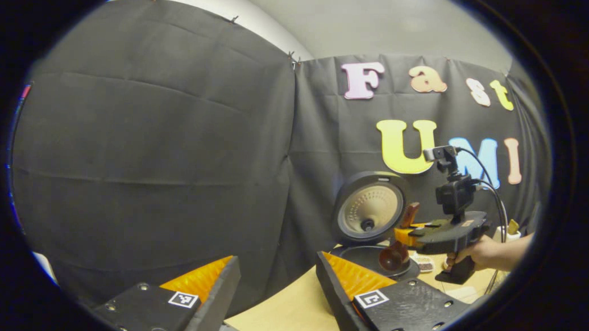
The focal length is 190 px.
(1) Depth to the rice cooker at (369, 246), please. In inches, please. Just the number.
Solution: 22.1
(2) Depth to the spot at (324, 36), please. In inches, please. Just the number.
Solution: 88.6
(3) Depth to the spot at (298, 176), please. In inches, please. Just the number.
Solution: 44.2
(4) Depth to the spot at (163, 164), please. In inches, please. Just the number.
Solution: 21.3
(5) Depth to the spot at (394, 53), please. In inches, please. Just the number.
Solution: 37.9
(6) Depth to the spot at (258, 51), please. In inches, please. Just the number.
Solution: 38.8
